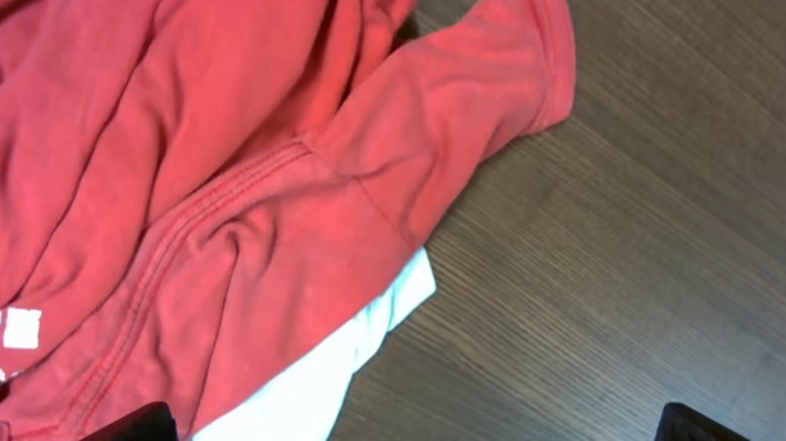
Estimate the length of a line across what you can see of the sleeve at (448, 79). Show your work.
Physical size ~ 5.7 cm
Opposite edges: (415, 41), (504, 144)
Apparent size = sqrt((504 - 415)**2 + (144 - 41)**2) = 136 px
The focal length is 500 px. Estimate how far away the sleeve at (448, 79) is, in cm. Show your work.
Distance from the camera = focal length * physical size / apparent size = 500 * 5.7 / 136 = 21.0 cm
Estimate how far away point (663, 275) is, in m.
0.260
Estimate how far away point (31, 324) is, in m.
0.176
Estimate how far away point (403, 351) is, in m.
0.230
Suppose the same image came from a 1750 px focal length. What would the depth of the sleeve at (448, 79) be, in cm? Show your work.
Distance from the camera = focal length * physical size / apparent size = 1750 * 5.7 / 136 = 73.3 cm
